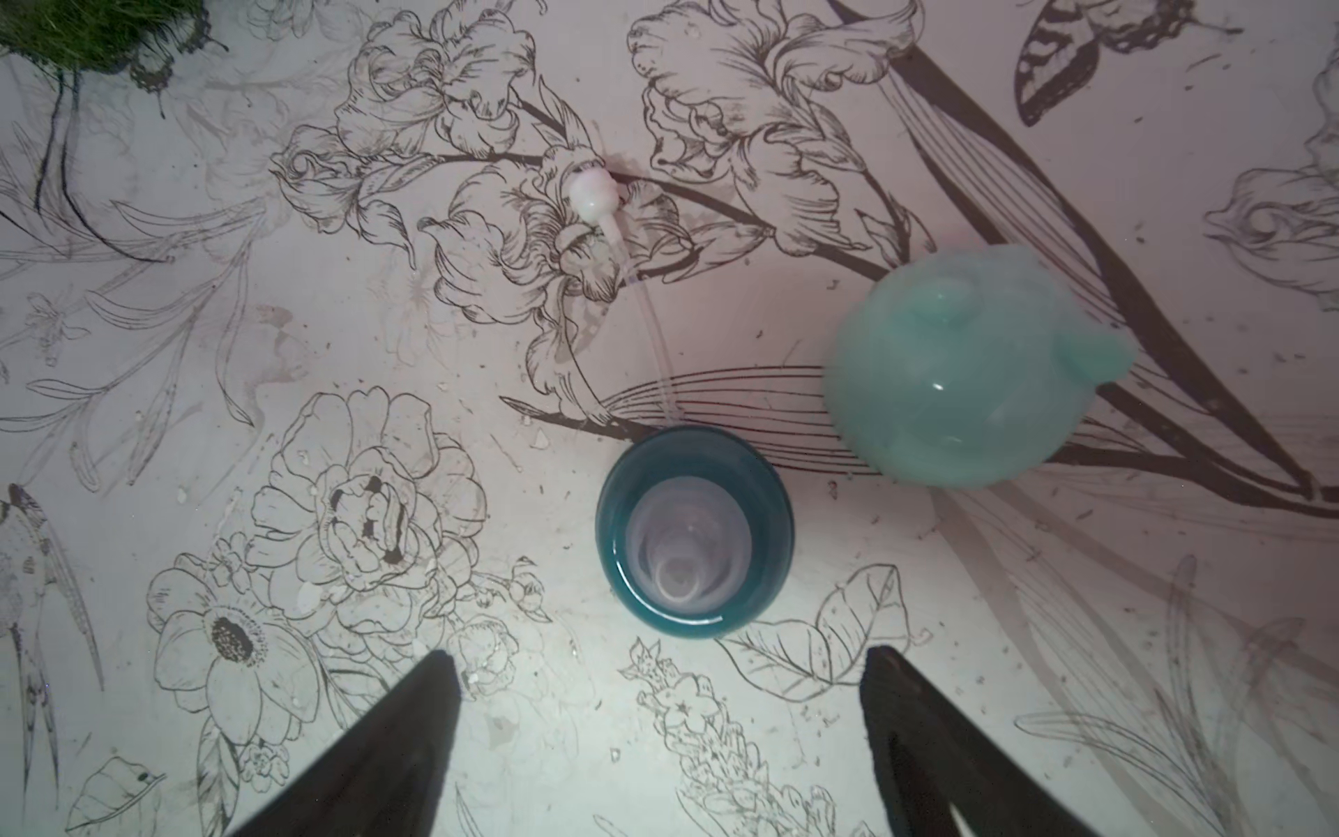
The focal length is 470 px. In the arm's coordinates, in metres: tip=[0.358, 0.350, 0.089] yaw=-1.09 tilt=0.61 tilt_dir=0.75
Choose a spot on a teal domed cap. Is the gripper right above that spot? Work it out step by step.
Teal domed cap: at (969, 364)
Going straight down, the gripper lands at: (690, 608)
Gap right in the image ≈ 0.071 m
Gap up in the image ≈ 0.063 m
Image right, in the arm's axes = (cos(yaw), sin(yaw)) = (cos(-1.09), sin(-1.09)) = (0.462, -0.887)
Image up, in the arm's axes = (-sin(yaw), cos(yaw)) = (0.887, 0.462)
Move = gap right × image right + gap up × image up = 0.071 × (0.462, -0.887) + 0.063 × (0.887, 0.462) = (0.089, -0.034) m
Target = tip + move = (0.358, 0.350) + (0.089, -0.034) = (0.447, 0.316) m
Distance to move = √(0.089² + (-0.034)²) = 0.095 m
Lined up (within 0.02 m)? 0.095 ≥ 0.02, so no
